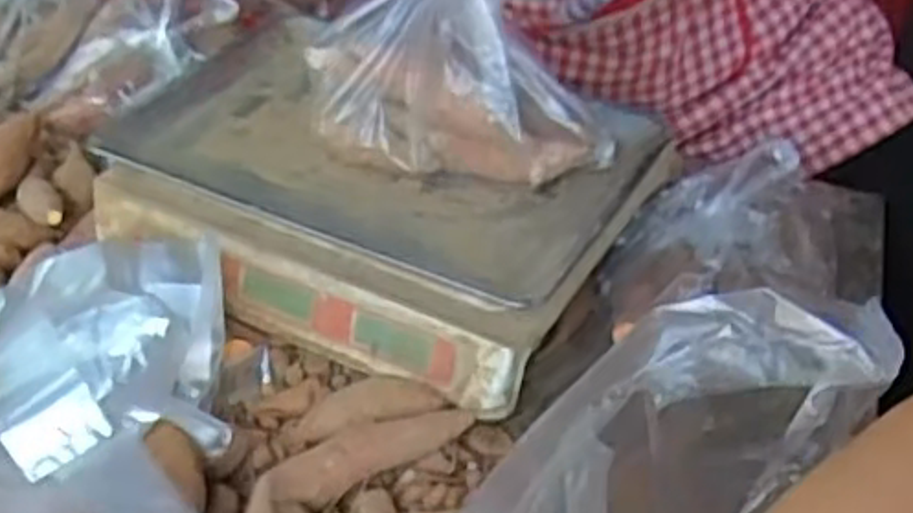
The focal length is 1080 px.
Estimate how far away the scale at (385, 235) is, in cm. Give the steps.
Opposite edges: (106, 121), (574, 299)
True span ≈ 35.2 cm
Apparent span = √((574 − 106)² + (299 − 121)²) = 501 px
Distance = focal length × true span / apparent span = 1080 × 35.2 / 501 = 75.9 cm
